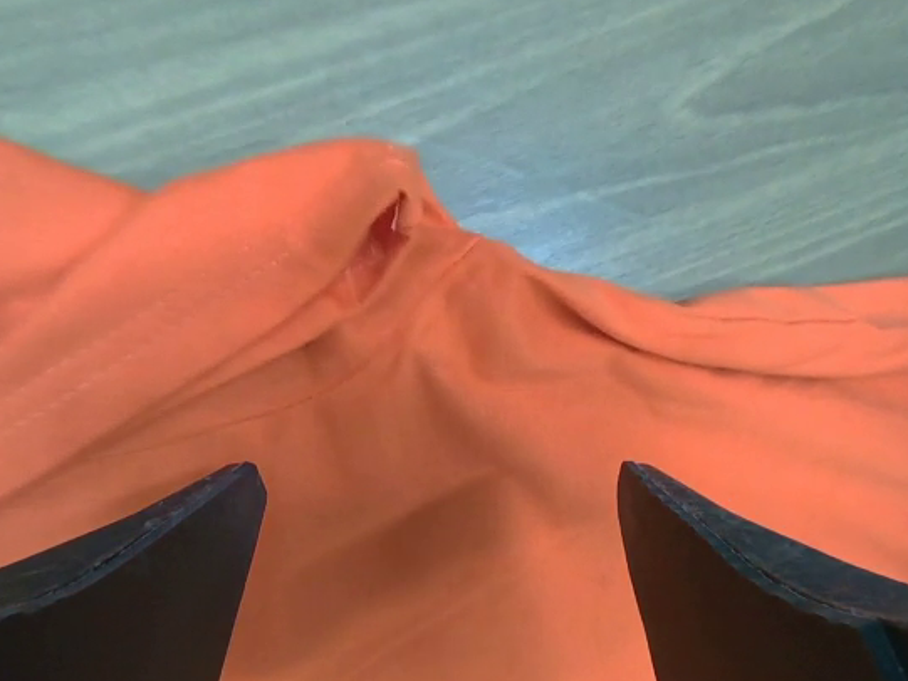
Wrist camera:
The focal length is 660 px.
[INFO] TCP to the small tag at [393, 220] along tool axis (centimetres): 6.3
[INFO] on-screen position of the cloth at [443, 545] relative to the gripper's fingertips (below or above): below
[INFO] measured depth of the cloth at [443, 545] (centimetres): 18.4
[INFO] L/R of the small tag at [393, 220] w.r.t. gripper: left
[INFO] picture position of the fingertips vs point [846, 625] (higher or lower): higher
